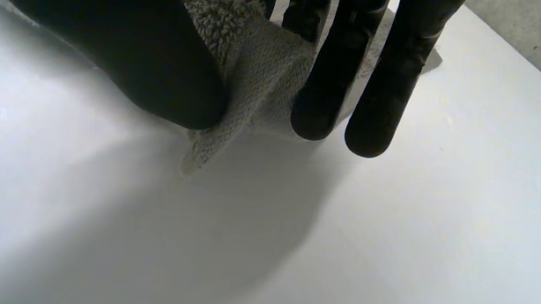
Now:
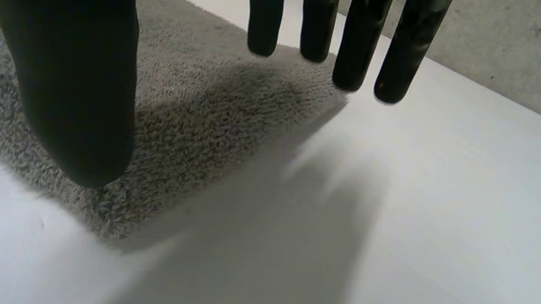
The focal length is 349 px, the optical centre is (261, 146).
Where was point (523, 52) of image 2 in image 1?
out of view
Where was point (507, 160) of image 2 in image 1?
[507, 139]
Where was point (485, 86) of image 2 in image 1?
[523, 56]
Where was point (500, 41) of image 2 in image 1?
out of view
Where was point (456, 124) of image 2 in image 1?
[468, 91]
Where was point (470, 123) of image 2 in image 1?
[484, 93]
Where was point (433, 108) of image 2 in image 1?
[451, 70]
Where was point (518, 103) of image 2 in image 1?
out of view
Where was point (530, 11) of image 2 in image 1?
out of view
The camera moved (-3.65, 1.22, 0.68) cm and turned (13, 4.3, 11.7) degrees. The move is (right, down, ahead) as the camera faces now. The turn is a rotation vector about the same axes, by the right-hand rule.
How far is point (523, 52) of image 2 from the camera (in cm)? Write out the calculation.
In image 1: out of view, so can't triangulate
Depth by eye: about 54.3 cm
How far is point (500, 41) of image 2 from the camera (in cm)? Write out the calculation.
In image 1: out of view, so can't triangulate
Depth by eye: about 55.4 cm
